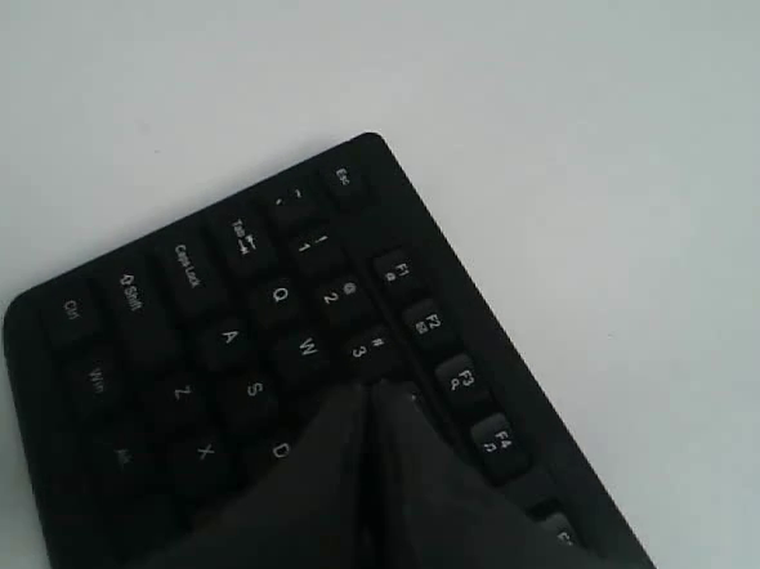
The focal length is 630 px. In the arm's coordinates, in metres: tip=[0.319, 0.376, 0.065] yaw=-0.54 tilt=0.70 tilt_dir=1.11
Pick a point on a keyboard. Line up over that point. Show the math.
Keyboard: at (173, 363)
Going straight down, the gripper lands at: (375, 478)
Gap right in the picture ≈ -0.061 m
Gap up in the picture ≈ 0.031 m
Picture right, in the arm's axes = (cos(yaw), sin(yaw)) = (cos(-0.54), sin(-0.54)) = (0.858, -0.514)
Picture up, in the arm's axes = (-sin(yaw), cos(yaw)) = (0.514, 0.858)
Move = gap right × picture right + gap up × picture up = -0.061 × (0.858, -0.514) + 0.031 × (0.514, 0.858) = (-0.036, 0.058) m
Target = tip + move = (0.319, 0.376) + (-0.036, 0.058) = (0.283, 0.434) m
Length of the move = √((-0.036)² + 0.058²) = 0.068 m
Lined up already (within 0.02 m)? 0.068 ≥ 0.02, so no
